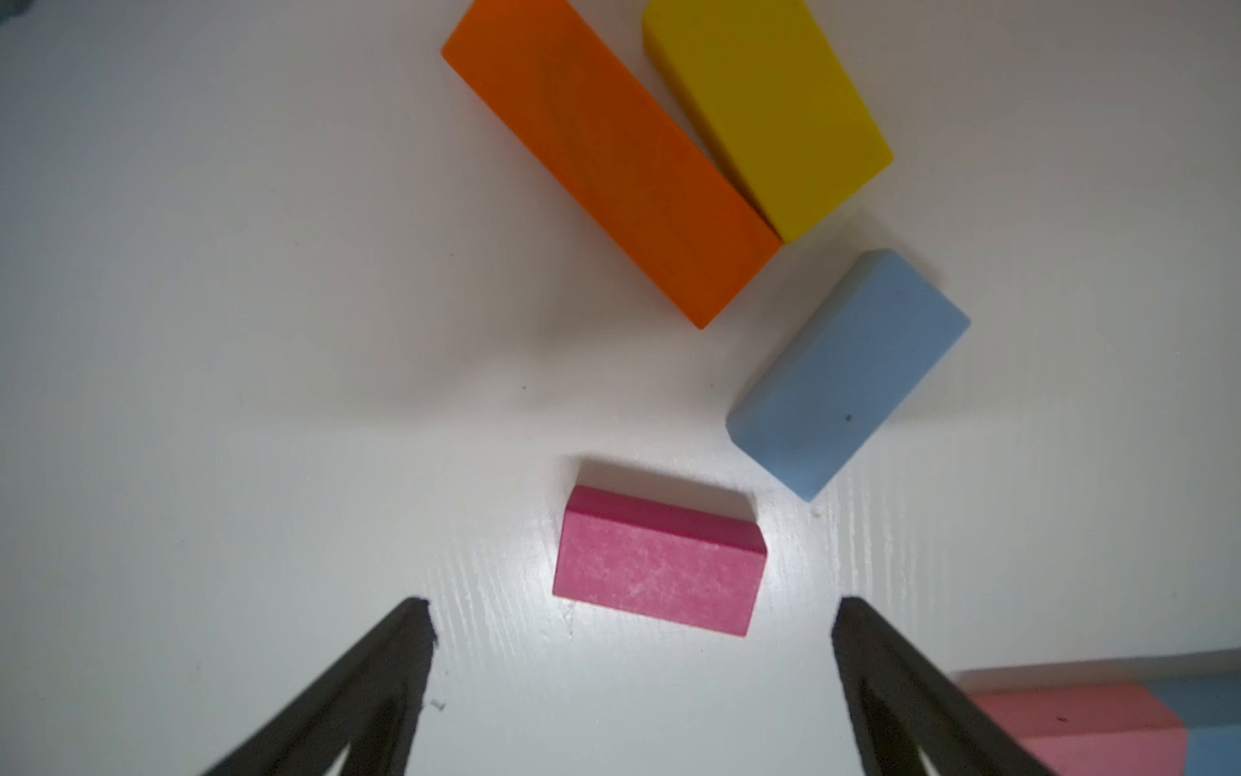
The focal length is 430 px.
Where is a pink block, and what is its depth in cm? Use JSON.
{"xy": [652, 559], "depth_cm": 12.9}
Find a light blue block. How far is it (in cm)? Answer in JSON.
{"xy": [885, 324], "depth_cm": 11.7}
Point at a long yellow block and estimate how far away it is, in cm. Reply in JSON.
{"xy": [743, 57], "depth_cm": 10.9}
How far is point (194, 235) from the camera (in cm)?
13.1
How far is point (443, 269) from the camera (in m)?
0.128
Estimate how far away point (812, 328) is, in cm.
12.4
